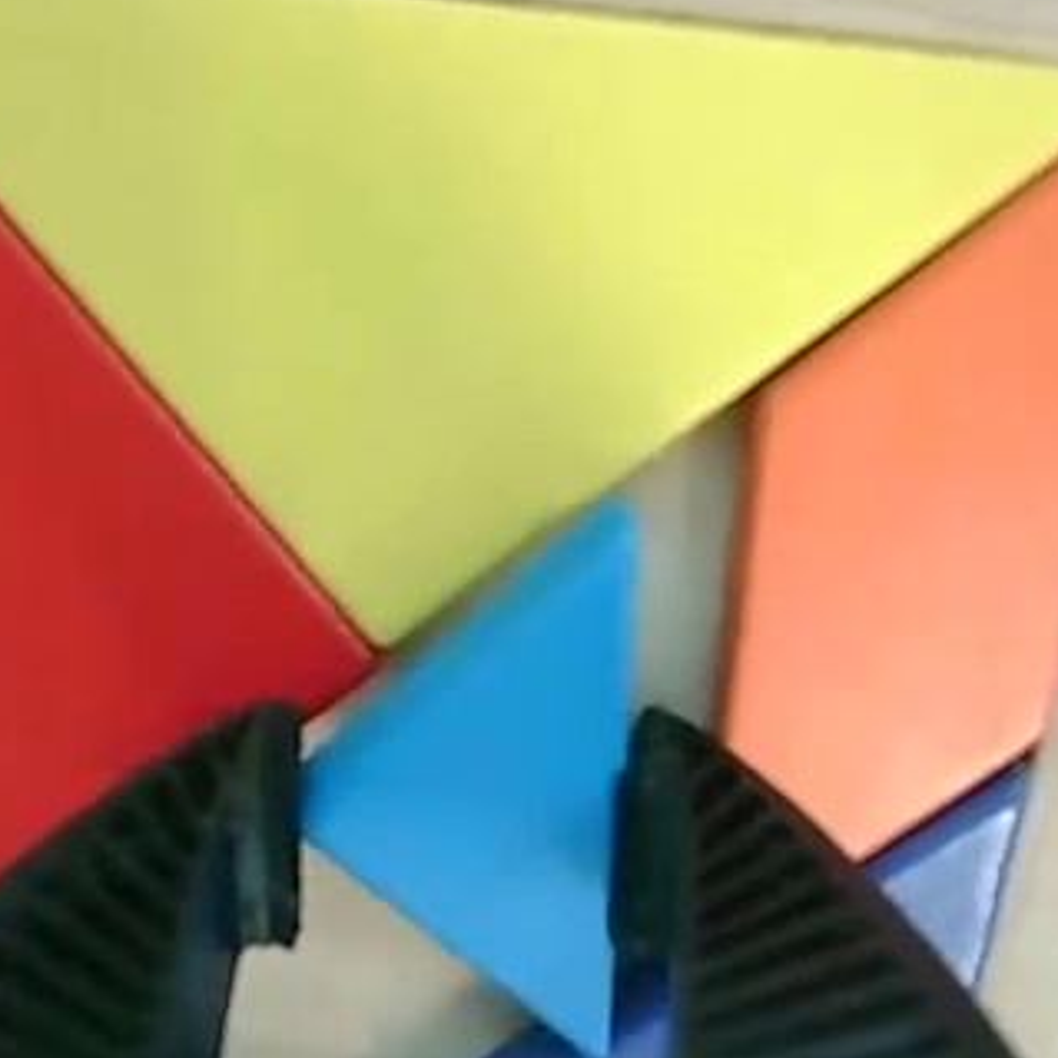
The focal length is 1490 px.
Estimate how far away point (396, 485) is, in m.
0.116
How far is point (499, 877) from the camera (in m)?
0.117
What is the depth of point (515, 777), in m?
0.114
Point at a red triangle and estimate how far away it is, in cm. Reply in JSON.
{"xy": [31, 585], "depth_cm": 12.2}
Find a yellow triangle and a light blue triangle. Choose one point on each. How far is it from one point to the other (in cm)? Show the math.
Yellow triangle: at (436, 253), depth ≈ 11.1 cm
Light blue triangle: at (465, 784), depth ≈ 11.4 cm
Gap across the image ≈ 4.0 cm
Depth gap = 11.4 - 11.1 = 0.3 cm
Distance = sqrt(gap across the image^2 + depth gap^2) = sqrt(4.0^2 + 0.3^2) = 4.0 cm
